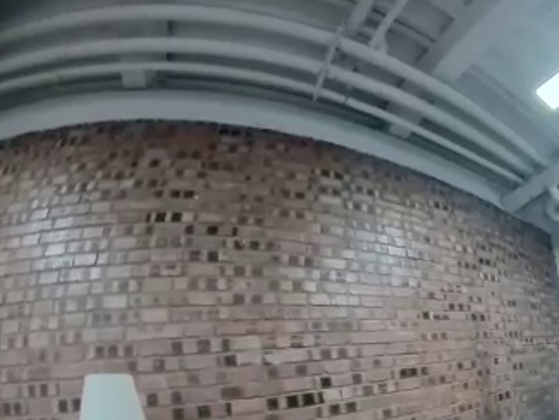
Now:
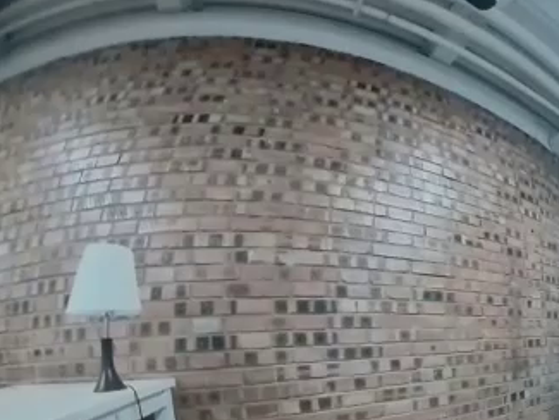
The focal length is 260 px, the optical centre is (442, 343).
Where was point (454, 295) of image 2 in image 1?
[428, 368]
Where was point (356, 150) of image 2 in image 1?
[326, 243]
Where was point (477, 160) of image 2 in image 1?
[437, 236]
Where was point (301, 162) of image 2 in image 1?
[276, 261]
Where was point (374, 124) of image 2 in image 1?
[340, 214]
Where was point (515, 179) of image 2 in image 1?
[472, 247]
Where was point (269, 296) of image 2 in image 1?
[260, 396]
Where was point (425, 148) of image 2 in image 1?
[389, 232]
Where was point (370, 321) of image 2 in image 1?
[355, 405]
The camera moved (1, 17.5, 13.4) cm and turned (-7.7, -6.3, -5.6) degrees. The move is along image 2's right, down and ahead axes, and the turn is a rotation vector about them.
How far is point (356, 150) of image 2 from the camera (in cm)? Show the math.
In image 1: (326, 243)
Lens distortion: too large to triangulate
Depth by eye: about 93.0 cm
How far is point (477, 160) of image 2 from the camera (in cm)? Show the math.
In image 1: (437, 236)
Lens distortion: too large to triangulate
Depth by eye: about 127.9 cm
